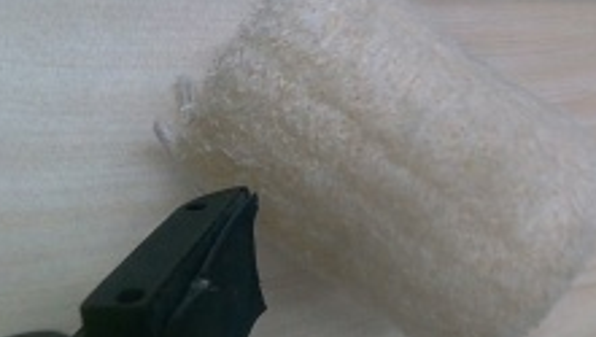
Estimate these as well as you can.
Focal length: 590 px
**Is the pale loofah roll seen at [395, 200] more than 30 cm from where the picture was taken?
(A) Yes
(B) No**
B

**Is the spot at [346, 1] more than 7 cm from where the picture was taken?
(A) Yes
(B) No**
A

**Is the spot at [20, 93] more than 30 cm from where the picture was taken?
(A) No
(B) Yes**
A

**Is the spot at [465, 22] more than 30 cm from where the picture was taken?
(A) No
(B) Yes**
A

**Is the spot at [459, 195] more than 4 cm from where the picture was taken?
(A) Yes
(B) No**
A

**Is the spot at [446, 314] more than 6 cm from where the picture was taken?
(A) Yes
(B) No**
A

